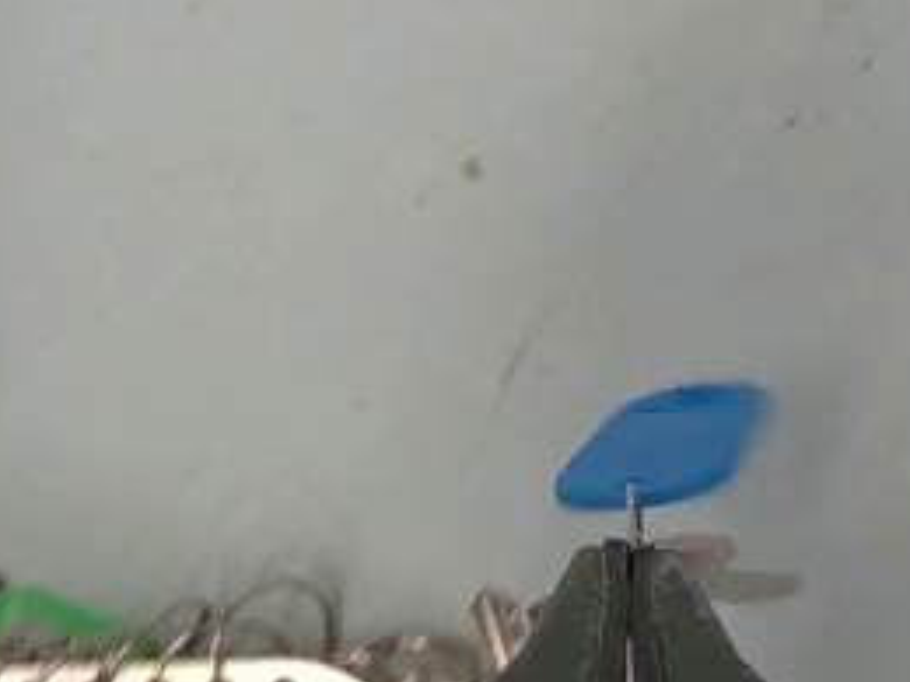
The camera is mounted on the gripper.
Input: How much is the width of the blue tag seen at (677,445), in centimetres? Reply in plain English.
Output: The blue tag seen at (677,445) is roughly 2cm across.
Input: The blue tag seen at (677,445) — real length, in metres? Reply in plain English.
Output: The length of the blue tag seen at (677,445) is about 0.03m.
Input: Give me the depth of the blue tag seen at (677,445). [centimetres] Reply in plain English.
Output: Seen from the camera, the blue tag seen at (677,445) lies at a depth of 23cm.
